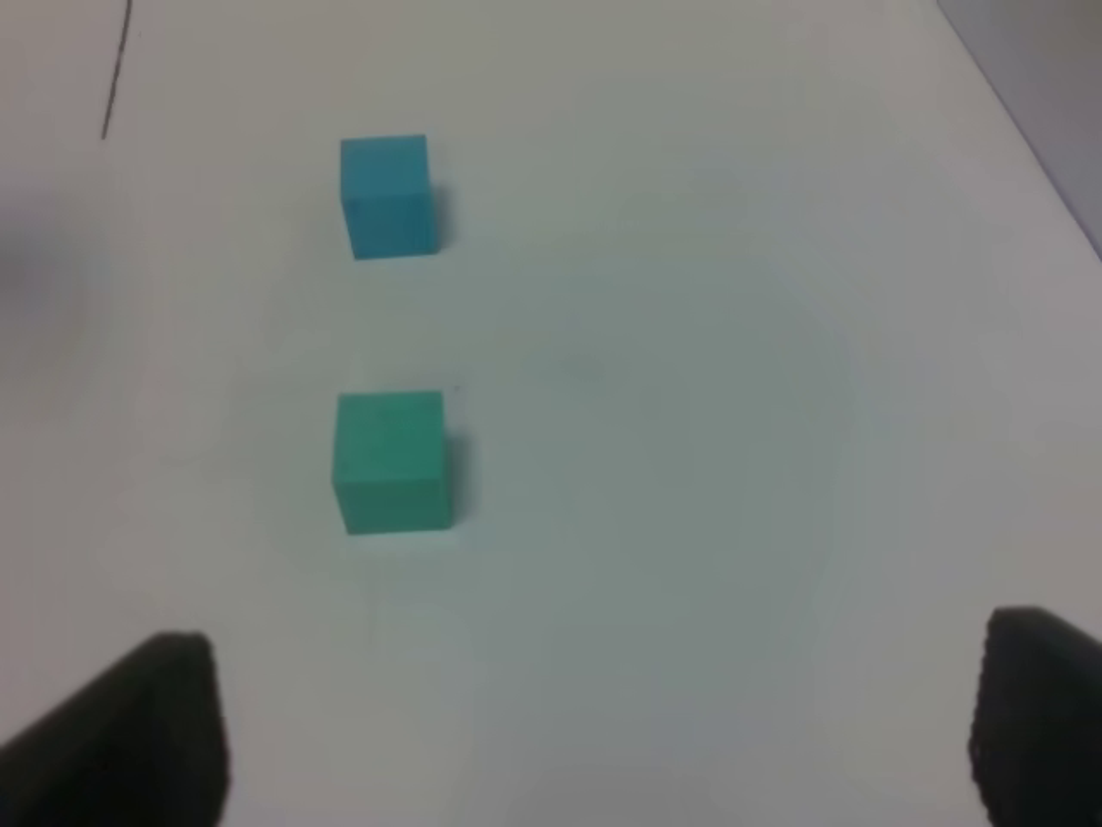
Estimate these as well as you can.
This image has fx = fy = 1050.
[request] Going by the picture, should the blue block at (384, 171) be shifted right or left to make it less off-centre?
[reply] Right
[request] A scanner reads this picture one horizontal line at a time, beginning with the bottom line. Which of the blue block at (384, 171) or the teal-green cube at (391, 486) does it reach first?
[reply] The teal-green cube
